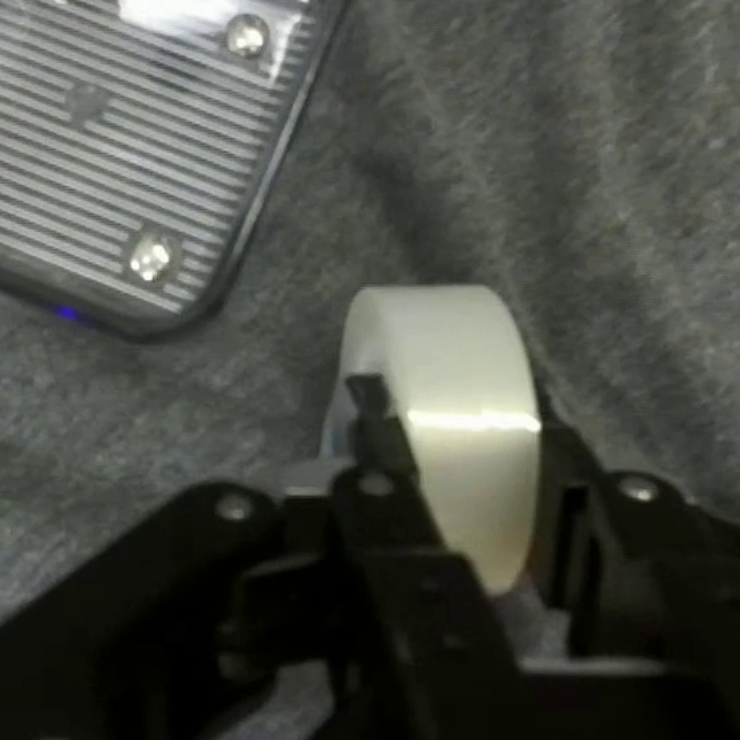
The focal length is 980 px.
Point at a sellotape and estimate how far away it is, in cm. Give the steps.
Position in the image: (461, 355)
Edges: (384, 286), (537, 517)
Apparent span = √((537 − 384)² + (517 − 286)²) = 277 px
Real span ≈ 5.0 cm
Distance = focal length × real span ÷ apparent span = 980 × 5.0 ÷ 277 = 17.7 cm
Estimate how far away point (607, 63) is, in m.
0.205
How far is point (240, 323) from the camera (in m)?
0.194
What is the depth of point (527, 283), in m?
0.198
